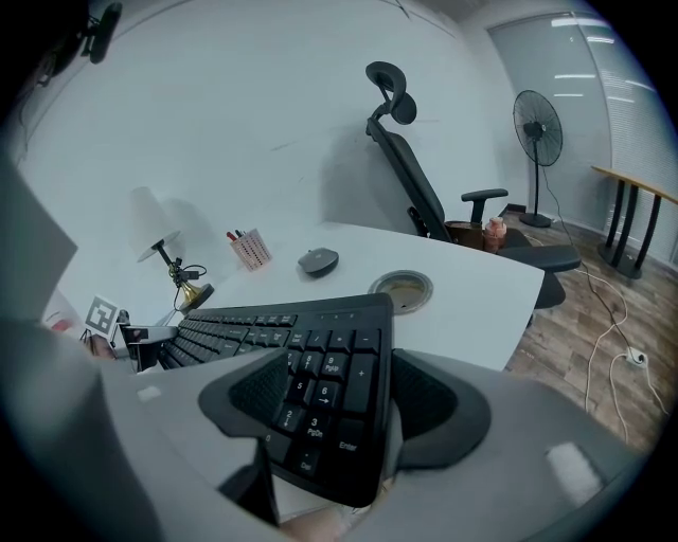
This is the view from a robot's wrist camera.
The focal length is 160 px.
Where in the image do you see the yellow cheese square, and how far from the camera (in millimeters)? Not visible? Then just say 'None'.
None

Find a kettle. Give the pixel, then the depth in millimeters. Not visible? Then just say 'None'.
None

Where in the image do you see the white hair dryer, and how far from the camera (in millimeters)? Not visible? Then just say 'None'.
None

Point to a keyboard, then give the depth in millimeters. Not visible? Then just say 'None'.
x=277, y=323, 130 mm

